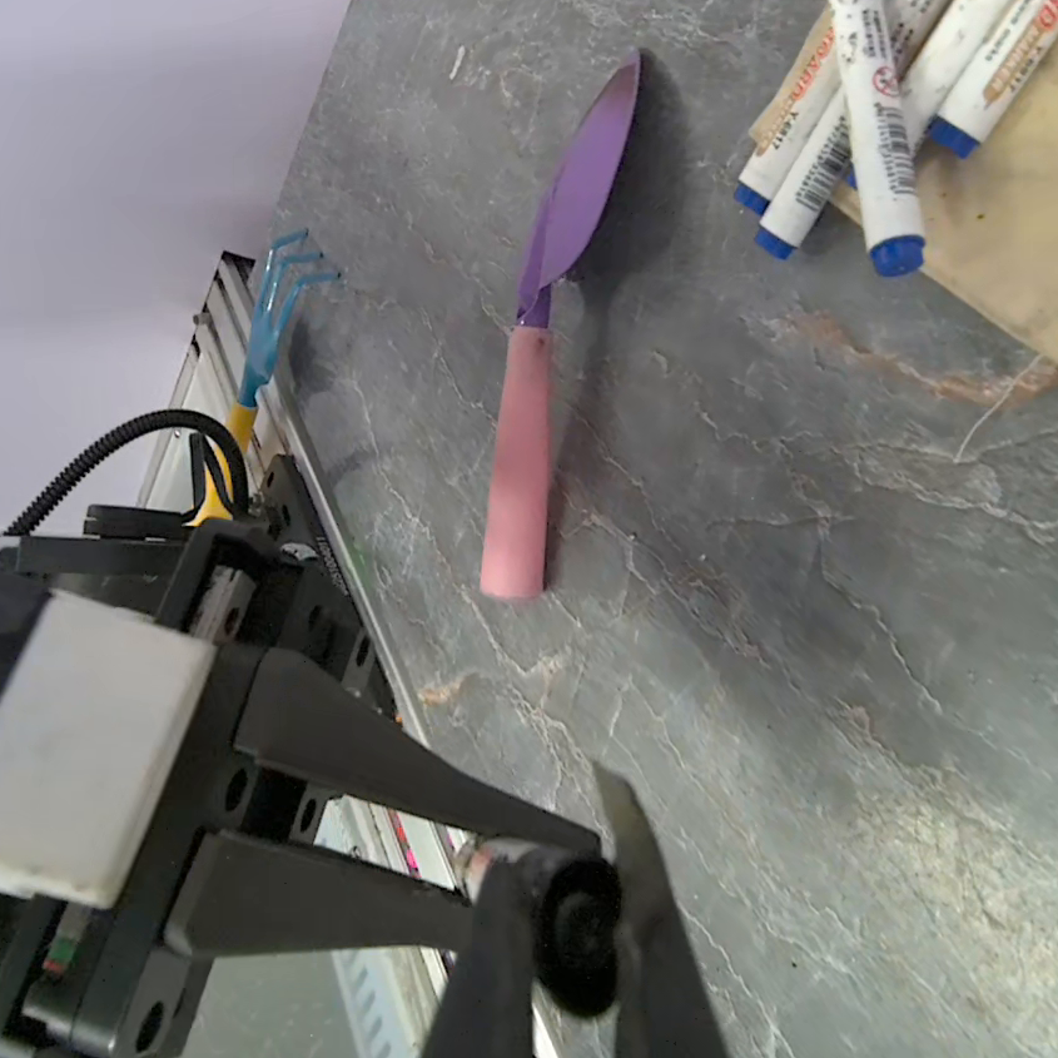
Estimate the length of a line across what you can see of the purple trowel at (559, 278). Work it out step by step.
Physical size: about 18.8 cm
Edges: (499, 596), (594, 100)
Size in pixels = sqrt((594 - 499)^2 + (596 - 100)^2) = 505 px
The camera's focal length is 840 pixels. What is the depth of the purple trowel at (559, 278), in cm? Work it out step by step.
Depth = focal length * physical size / size in pixels = 840 * 18.8 / 505 = 31.3 cm
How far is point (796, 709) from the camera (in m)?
0.250
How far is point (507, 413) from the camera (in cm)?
32.8
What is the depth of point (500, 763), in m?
0.349
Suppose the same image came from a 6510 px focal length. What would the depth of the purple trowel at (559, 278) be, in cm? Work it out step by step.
Depth = focal length * physical size / size in pixels = 6510 * 18.8 / 505 = 242.4 cm
